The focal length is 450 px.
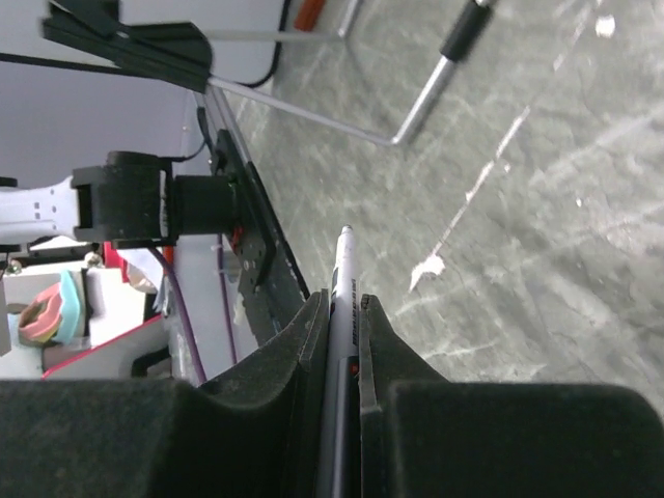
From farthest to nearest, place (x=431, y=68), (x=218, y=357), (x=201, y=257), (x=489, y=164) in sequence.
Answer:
1. (x=201, y=257)
2. (x=218, y=357)
3. (x=431, y=68)
4. (x=489, y=164)

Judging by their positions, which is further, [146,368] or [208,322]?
[146,368]

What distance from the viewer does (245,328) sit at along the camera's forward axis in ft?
1.67

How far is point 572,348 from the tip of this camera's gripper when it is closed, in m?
0.09

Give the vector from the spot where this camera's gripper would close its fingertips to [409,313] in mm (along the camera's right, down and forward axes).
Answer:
(39, 19, 103)

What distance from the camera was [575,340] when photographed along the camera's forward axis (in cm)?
16.3

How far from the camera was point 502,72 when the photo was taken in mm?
187

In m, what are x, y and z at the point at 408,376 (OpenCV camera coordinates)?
(0.014, 0.023, 0.081)

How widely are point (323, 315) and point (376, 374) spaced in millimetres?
40

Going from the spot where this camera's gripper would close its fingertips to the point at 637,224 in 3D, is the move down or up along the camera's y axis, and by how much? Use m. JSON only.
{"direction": "up", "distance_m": 0.026}

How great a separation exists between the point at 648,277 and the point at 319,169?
0.24 m

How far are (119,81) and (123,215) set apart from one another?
13.24 inches

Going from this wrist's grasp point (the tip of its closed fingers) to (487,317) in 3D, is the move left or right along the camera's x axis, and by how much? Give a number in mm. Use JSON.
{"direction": "right", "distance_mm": 66}

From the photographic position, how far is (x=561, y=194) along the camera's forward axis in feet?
0.54

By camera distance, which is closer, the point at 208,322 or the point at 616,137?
the point at 616,137

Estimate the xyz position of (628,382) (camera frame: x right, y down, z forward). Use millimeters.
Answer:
(102, 46, 147)

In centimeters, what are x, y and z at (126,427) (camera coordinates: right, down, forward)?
(-1.5, 1.3, 3.3)

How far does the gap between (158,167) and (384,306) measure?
0.27 m

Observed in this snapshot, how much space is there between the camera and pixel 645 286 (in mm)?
140

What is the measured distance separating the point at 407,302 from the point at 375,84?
0.434 feet

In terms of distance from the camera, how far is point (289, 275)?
394mm

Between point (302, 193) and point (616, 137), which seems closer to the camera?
point (616, 137)

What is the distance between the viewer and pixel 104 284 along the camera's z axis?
298.8 centimetres

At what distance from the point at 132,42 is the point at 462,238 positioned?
17.9 cm

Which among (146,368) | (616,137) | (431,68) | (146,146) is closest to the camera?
(616,137)

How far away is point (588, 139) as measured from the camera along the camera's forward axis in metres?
0.15

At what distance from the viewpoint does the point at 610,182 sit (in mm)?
149
